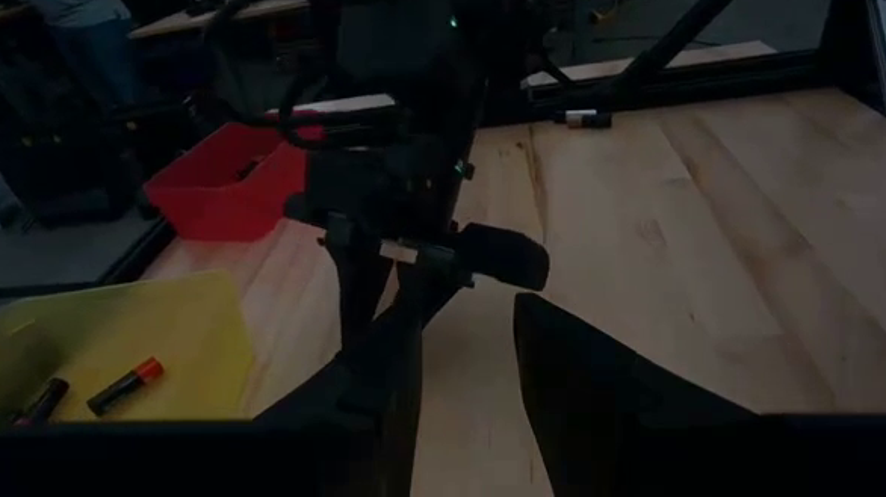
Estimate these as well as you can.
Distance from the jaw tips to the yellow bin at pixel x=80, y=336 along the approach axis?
22.2 centimetres
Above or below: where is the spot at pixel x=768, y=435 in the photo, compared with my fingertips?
below
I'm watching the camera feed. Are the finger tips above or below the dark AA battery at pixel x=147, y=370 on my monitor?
above
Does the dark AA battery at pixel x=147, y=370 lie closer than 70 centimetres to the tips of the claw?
yes
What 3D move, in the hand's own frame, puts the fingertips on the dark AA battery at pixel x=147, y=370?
left: 21.1 centimetres, down: 16.0 centimetres, forward: 19.7 centimetres
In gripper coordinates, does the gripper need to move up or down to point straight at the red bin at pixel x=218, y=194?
down
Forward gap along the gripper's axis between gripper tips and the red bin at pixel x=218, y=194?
35.1 centimetres
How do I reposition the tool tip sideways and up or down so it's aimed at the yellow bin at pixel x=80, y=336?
left: 27.3 centimetres, down: 14.7 centimetres
